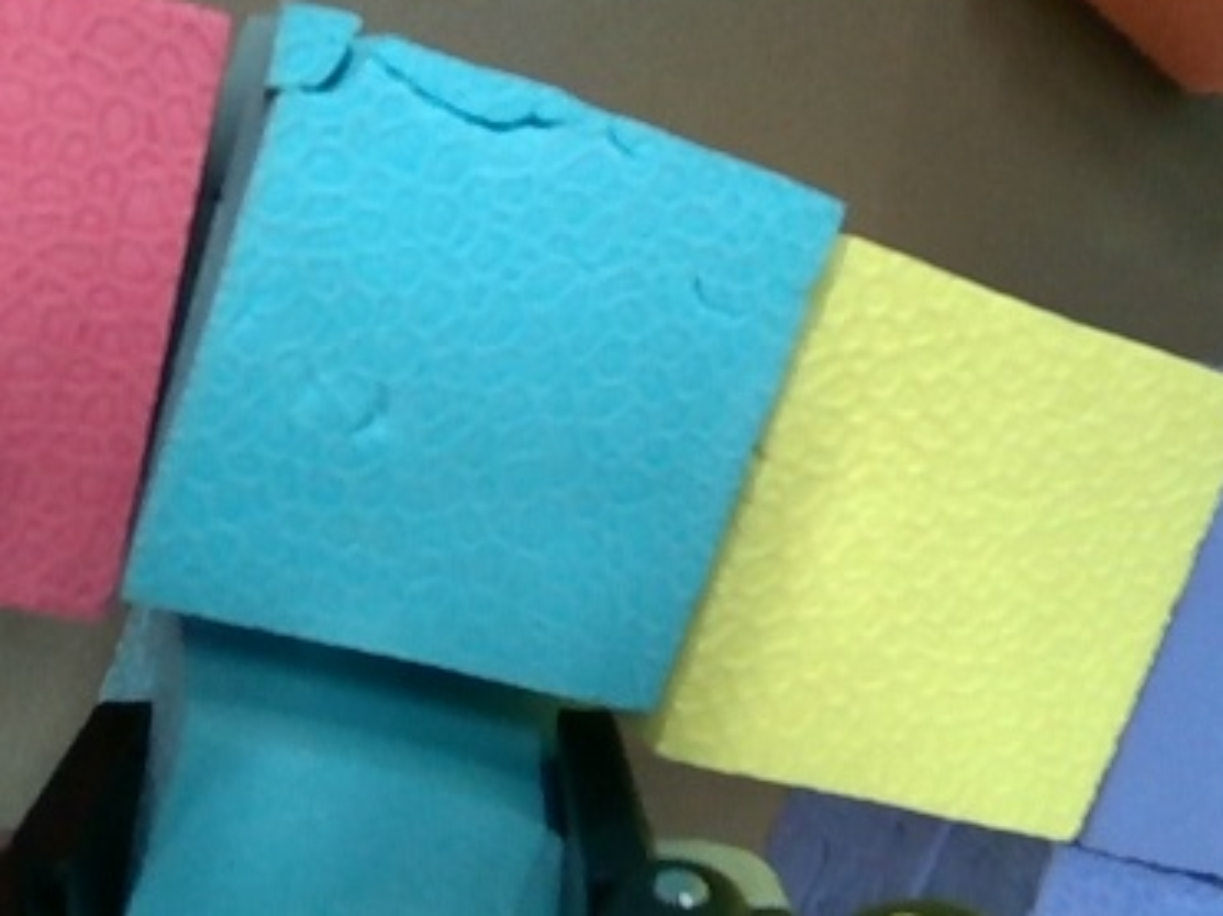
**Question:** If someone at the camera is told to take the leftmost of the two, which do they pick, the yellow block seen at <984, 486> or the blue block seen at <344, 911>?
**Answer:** the blue block

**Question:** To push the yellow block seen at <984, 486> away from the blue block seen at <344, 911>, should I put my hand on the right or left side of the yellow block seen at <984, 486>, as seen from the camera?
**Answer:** left

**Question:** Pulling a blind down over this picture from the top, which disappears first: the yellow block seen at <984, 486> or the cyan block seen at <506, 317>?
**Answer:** the cyan block

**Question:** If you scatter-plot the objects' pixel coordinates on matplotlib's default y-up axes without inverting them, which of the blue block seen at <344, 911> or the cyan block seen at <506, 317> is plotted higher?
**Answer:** the blue block

